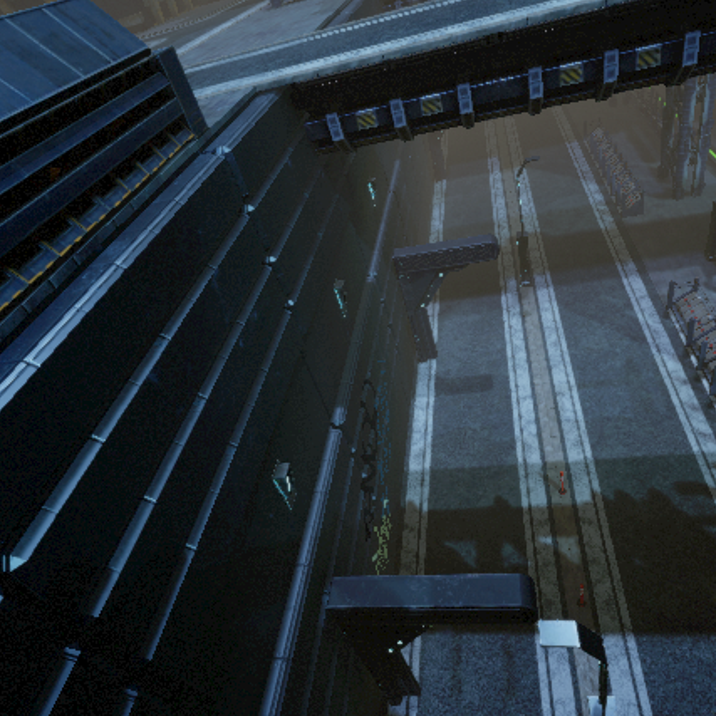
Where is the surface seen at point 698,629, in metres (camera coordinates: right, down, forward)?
(7.79, 6.19, 11.91)

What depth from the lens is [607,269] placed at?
22.9 m

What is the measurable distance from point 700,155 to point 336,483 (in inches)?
951

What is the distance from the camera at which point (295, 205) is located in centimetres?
1070

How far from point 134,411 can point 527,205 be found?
27882 millimetres

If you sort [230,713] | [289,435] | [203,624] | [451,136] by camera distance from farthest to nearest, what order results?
[451,136] → [289,435] → [230,713] → [203,624]

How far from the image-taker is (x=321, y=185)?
12.0m

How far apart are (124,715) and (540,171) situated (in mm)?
33364

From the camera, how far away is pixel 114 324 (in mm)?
5397

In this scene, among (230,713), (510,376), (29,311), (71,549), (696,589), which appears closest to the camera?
(71,549)

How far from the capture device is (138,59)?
711cm

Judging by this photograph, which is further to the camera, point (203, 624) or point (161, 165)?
point (161, 165)

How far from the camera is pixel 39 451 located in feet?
14.6

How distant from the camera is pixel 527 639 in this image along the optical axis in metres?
12.8

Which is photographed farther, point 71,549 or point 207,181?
point 207,181

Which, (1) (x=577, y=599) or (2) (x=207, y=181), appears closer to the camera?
(2) (x=207, y=181)

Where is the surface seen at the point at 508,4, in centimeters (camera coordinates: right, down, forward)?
(294, -688, 1018)

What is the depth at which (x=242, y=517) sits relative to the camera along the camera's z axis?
7.28m

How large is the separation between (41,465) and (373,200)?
14888 mm

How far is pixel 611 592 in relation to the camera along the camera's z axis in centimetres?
1304

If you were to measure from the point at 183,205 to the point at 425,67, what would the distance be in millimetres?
5828

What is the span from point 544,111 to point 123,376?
4216 centimetres

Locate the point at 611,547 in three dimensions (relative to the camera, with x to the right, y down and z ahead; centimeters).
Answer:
(670, 499, 1387)
